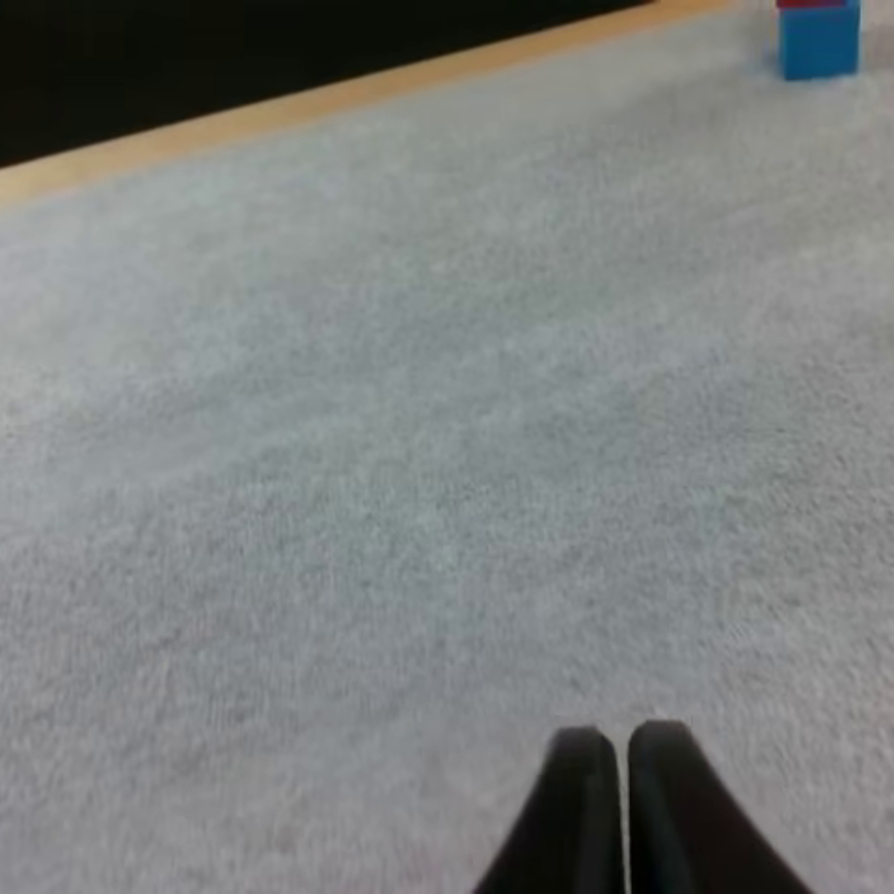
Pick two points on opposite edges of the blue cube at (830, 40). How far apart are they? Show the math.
Real size: about 4.1 cm
Opposite edges: (781, 40), (859, 40)
Size in pixels = 859 - 781 = 78 px
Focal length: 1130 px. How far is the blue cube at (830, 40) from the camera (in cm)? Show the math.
Depth = focal length * real size / size in pixels = 1130 * 4.1 / 78 = 59.4 cm
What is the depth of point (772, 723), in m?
0.352
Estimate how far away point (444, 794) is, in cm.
34.8
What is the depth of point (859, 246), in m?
0.514
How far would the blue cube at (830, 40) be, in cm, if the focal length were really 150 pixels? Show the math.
Depth = focal length * real size / size in pixels = 150 * 4.1 / 78 = 7.9 cm
